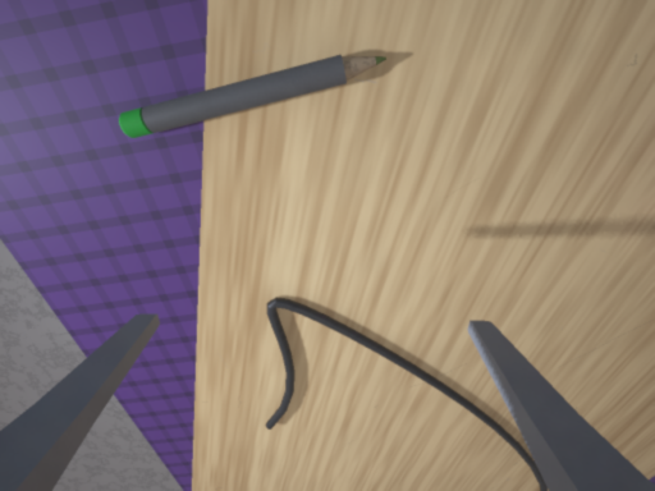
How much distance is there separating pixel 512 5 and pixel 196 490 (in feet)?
1.209

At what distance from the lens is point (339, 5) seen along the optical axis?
0.394ft

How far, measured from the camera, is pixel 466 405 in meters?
0.221

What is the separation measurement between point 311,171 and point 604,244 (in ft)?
0.481

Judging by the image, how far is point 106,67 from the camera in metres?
0.130

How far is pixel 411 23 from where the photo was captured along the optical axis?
123mm

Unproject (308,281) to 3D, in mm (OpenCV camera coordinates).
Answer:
(-10, 19, 179)

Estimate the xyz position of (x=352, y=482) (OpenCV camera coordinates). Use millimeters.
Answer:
(20, 191, 278)

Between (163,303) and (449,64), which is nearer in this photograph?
(449,64)

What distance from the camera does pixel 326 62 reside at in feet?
0.398

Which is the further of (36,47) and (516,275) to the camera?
(516,275)

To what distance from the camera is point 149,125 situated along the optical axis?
0.130m

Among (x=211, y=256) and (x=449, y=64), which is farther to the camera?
(x=211, y=256)

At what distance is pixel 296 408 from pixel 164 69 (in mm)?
205

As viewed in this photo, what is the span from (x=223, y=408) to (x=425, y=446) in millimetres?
148

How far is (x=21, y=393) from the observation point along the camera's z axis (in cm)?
136.4

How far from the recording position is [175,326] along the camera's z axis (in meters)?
0.195
